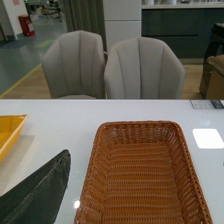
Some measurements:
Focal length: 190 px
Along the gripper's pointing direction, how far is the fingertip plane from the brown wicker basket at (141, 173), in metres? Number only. 0.264
